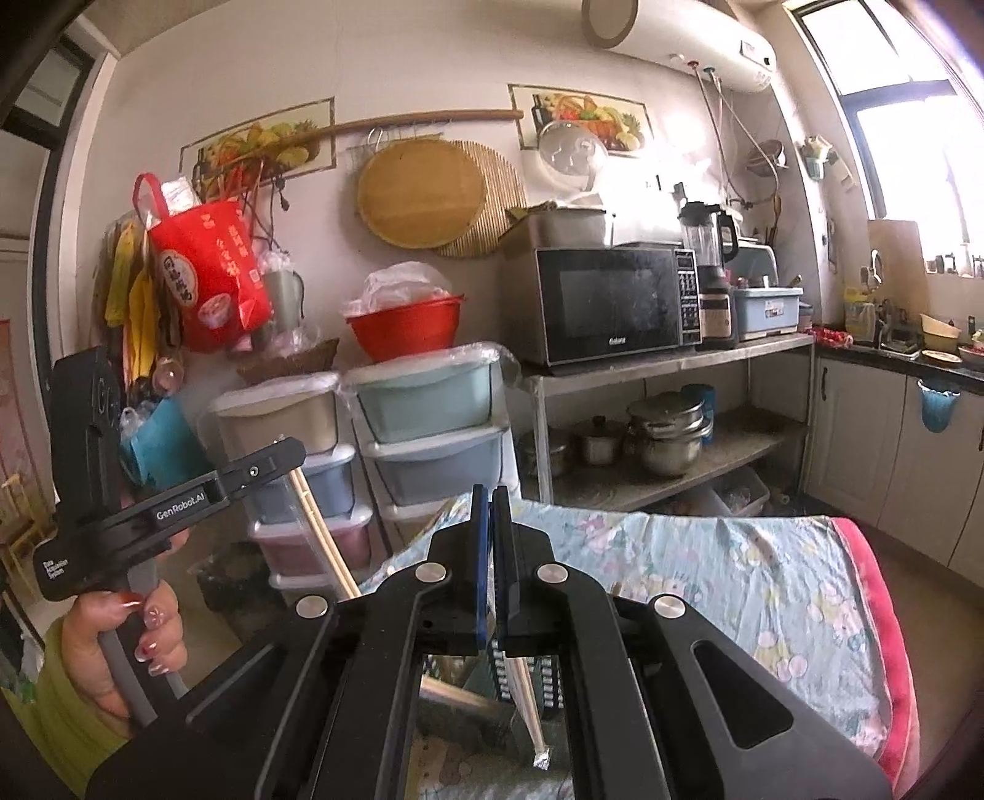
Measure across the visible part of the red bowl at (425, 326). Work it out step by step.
True size: about 23.6 cm
Edges: (357, 340), (459, 319)
Size in the image = sqrt((459 - 357)^2 + (340 - 319)^2) = 104 px
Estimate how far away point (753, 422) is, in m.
1.223
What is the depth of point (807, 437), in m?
1.074
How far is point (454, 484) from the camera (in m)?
0.841
